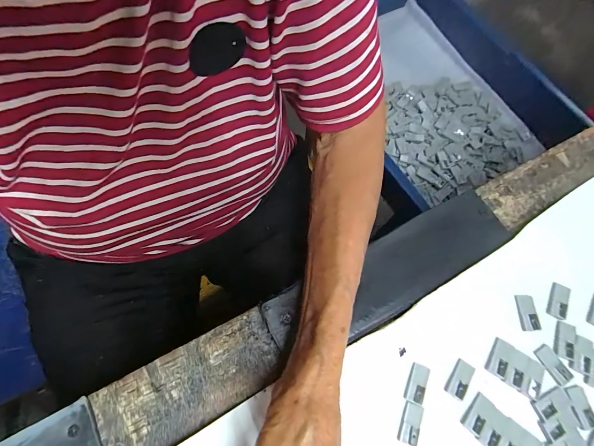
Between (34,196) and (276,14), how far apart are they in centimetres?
20.8

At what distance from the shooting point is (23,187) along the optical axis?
213 mm

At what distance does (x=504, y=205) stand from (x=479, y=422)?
184 millimetres

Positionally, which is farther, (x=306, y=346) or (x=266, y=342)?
(x=266, y=342)

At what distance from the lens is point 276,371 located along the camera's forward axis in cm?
22.9

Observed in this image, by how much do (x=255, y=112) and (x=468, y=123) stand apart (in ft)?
1.418

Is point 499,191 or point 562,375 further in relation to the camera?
point 499,191

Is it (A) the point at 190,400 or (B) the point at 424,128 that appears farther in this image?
(B) the point at 424,128

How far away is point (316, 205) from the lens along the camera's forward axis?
0.242 meters

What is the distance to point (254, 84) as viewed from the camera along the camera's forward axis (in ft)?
0.735

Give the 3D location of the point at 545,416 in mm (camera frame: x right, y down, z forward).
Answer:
(183, 143, 229)

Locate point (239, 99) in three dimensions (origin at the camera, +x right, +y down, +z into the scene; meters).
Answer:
(-0.043, -0.090, 0.229)

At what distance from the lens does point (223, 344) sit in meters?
0.235

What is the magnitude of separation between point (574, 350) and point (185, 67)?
350mm

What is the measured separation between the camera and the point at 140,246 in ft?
0.941

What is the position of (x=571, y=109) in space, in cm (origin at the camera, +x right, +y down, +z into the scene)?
(42.1, -17.3, 49.9)

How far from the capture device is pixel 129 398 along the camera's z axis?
219mm

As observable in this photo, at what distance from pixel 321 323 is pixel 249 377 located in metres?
0.092

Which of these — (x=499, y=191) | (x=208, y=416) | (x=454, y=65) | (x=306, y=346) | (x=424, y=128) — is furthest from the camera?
(x=454, y=65)

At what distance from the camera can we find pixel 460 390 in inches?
9.06

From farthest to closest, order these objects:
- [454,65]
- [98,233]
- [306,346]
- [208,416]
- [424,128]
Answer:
[454,65], [424,128], [98,233], [208,416], [306,346]

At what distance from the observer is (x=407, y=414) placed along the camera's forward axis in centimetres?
22.4
